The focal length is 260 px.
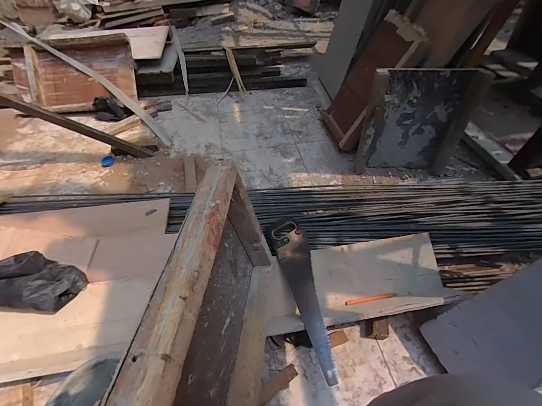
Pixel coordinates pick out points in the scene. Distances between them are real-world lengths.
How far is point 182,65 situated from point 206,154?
796 millimetres

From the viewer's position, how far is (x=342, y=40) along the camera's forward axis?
1.590 m

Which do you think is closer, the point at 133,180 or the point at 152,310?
the point at 152,310

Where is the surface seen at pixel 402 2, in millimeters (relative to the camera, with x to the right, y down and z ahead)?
(608, -924, 1208)

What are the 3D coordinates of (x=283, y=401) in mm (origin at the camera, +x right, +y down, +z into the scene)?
(32, 530, 698)

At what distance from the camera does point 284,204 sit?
1107mm

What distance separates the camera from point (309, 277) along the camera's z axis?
777mm

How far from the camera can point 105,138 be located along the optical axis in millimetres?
1267

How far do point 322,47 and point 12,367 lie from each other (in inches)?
109.01

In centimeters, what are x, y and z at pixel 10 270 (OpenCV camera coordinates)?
(-72.8, 18.9, 73.1)

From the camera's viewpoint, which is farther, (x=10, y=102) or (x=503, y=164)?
(x=503, y=164)

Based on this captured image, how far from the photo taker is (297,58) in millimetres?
2309

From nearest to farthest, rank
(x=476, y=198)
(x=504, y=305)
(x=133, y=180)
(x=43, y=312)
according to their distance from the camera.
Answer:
(x=504, y=305) → (x=43, y=312) → (x=476, y=198) → (x=133, y=180)

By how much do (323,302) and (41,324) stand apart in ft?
2.681

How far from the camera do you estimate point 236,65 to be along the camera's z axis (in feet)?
5.783

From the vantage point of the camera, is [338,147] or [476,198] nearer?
[476,198]

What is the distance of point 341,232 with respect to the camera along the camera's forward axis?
0.954 metres

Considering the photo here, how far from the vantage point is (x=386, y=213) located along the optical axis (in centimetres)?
102.7

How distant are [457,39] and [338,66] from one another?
0.766 meters

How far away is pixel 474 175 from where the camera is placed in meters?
1.256

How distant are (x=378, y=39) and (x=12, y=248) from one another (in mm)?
1707

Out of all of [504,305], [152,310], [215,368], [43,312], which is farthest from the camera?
[43,312]

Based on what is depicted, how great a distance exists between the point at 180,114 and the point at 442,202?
149.0cm
